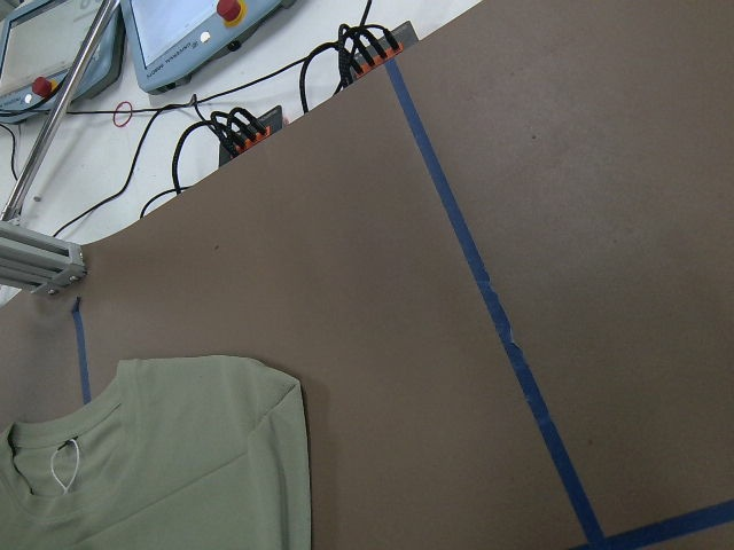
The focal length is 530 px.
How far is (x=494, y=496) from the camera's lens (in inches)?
13.51

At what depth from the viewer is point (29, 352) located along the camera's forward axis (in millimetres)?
573

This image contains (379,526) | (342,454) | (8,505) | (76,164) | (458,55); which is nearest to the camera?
(379,526)

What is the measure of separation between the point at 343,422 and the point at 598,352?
0.613 feet

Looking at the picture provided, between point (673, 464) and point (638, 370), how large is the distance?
2.20 inches

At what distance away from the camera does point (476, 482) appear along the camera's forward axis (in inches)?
13.78

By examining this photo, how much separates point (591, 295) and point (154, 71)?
0.64m

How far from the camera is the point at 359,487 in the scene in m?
0.38

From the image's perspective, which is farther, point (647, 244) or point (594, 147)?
point (594, 147)

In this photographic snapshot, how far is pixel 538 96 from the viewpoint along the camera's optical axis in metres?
0.40

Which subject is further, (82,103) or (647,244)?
(82,103)

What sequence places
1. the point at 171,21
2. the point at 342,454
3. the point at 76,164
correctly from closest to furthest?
the point at 342,454, the point at 171,21, the point at 76,164

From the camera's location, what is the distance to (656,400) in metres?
0.32

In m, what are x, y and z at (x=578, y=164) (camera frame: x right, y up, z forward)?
(0.148, 0.077, 0.373)

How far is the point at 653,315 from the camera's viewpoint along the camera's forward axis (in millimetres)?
330

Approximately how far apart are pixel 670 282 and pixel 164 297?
42.4 cm

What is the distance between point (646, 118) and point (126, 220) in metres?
0.62

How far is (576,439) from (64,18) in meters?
0.96

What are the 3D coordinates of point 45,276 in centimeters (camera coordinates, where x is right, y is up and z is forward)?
(-32.8, -0.3, 53.7)

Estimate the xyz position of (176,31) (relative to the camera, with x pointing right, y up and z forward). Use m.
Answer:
(-0.263, 0.332, 0.725)

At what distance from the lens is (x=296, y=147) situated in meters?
0.48

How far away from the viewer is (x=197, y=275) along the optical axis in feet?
1.64
